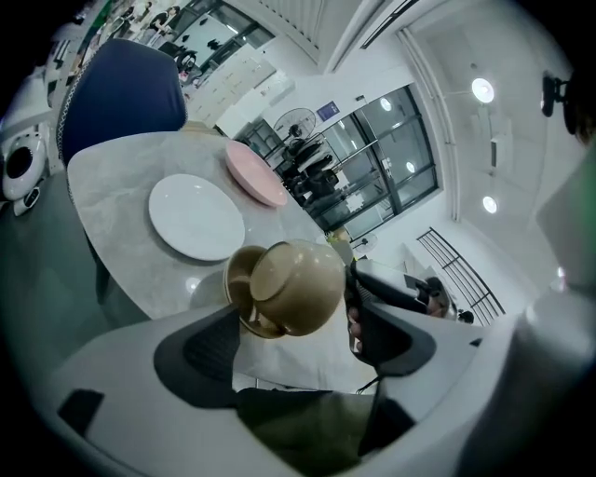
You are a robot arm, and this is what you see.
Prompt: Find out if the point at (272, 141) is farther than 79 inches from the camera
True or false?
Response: true

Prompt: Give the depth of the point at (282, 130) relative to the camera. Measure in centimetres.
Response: 259.0

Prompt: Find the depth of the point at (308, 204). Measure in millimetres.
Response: 2556

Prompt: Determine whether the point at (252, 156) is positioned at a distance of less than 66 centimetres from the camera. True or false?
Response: true

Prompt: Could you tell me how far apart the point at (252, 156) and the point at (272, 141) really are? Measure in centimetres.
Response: 287.1

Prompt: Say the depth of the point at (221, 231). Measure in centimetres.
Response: 19.8

